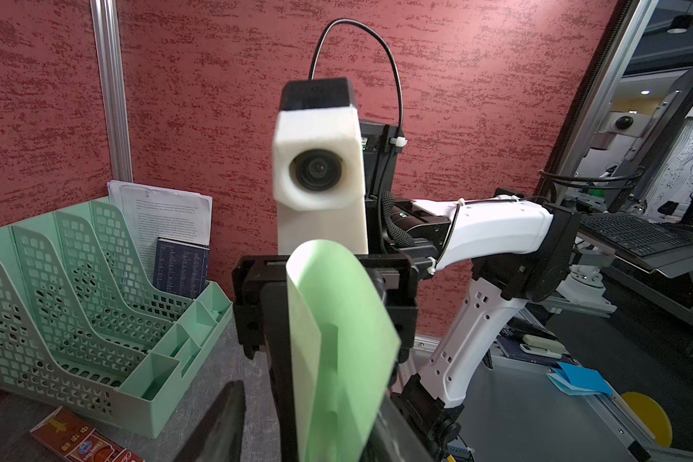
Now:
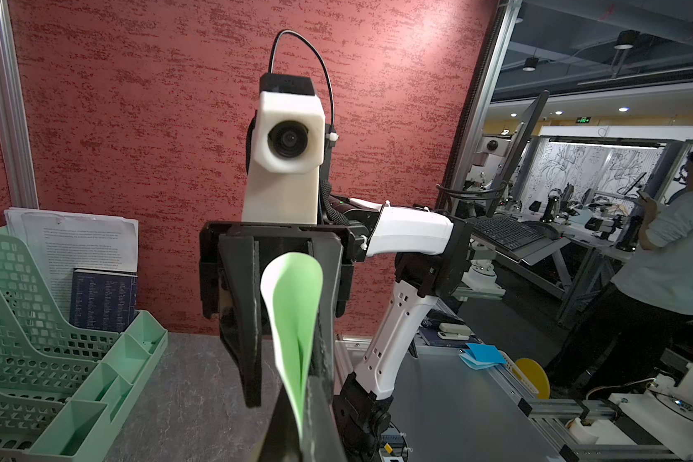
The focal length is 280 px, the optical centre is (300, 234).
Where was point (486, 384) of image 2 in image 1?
[583, 414]
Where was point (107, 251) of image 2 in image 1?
[185, 224]
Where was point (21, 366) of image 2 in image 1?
[116, 317]
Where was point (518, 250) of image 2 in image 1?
[651, 258]
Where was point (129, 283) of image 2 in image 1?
[202, 254]
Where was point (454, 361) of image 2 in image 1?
[540, 381]
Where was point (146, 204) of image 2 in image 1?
[220, 182]
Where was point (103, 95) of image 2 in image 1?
[188, 78]
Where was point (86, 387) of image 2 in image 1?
[163, 343]
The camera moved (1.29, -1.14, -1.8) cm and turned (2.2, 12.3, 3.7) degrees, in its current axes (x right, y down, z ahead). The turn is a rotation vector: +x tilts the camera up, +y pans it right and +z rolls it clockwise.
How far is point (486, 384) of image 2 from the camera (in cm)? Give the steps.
Same point in image 1: (583, 414)
Lens distortion: small, but non-square pixels can throw off triangulation
Depth ≈ 77.2 cm
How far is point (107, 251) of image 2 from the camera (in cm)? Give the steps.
Same point in image 1: (185, 224)
Lens distortion: small
Corrected for the turn = (185, 224) rotated by (-2.2, -12.3, -3.7) degrees = (107, 245)
Parallax in y = 245 - 251 = -6 px, too small to triangulate
Depth ≈ 64.4 cm
